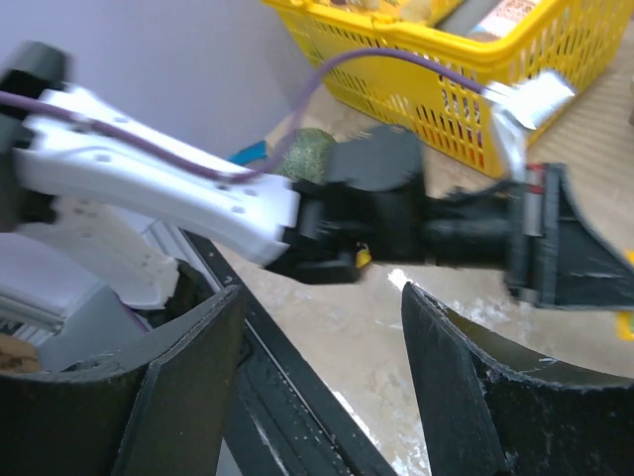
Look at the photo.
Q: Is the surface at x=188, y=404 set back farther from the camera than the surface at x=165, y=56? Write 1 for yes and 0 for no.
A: 0
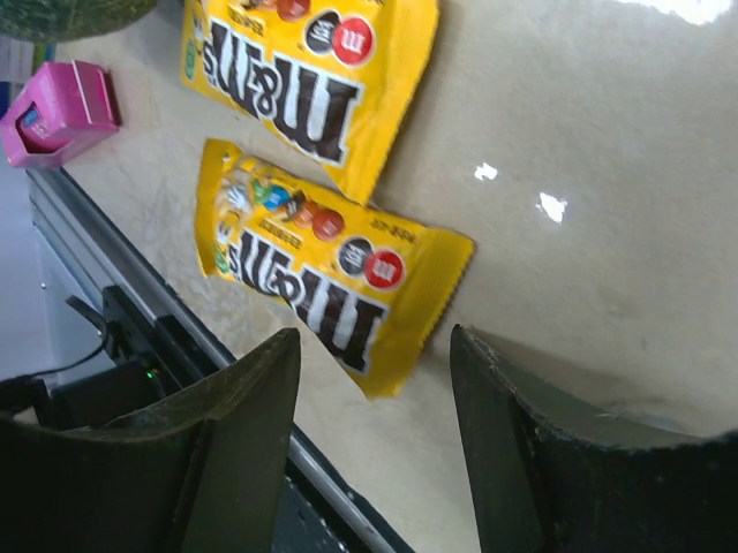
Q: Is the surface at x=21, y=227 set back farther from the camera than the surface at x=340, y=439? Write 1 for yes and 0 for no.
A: 1
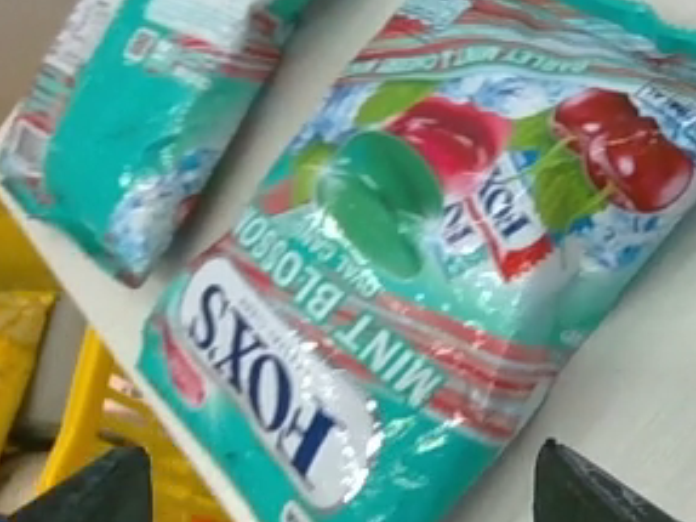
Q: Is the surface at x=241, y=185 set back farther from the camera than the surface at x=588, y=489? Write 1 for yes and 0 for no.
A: 1
